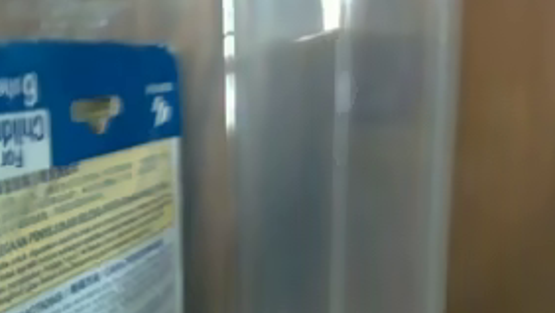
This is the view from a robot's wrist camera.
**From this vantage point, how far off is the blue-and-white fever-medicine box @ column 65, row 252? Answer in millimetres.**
149 mm

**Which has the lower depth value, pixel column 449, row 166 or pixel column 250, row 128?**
pixel column 250, row 128

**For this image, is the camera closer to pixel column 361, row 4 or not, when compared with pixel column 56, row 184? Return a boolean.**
false

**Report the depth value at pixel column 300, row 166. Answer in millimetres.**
255 mm

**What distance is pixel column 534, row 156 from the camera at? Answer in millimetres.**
315 mm

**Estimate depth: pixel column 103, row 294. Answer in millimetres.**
165 mm

